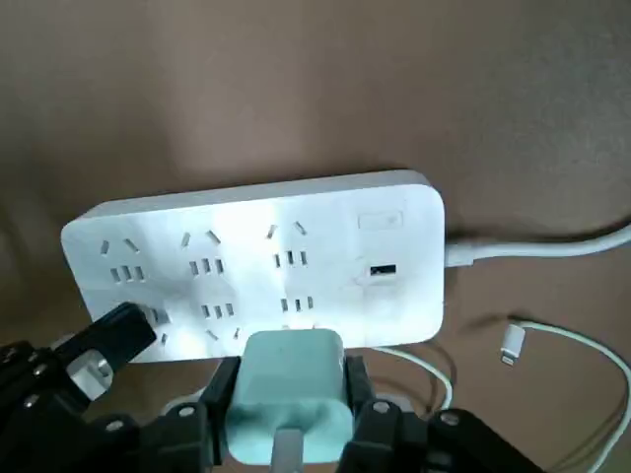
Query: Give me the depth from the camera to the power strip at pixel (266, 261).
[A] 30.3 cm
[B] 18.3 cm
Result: [B] 18.3 cm
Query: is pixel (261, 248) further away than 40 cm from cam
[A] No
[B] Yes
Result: [A] No
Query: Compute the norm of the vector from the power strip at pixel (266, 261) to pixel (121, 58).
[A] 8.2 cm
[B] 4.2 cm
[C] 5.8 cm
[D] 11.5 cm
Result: [D] 11.5 cm
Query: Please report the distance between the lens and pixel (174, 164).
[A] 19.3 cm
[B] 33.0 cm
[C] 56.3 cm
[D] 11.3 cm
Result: [A] 19.3 cm
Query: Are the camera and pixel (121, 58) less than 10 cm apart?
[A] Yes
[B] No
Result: [B] No
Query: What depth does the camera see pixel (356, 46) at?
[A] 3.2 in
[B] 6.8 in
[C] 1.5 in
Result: [B] 6.8 in
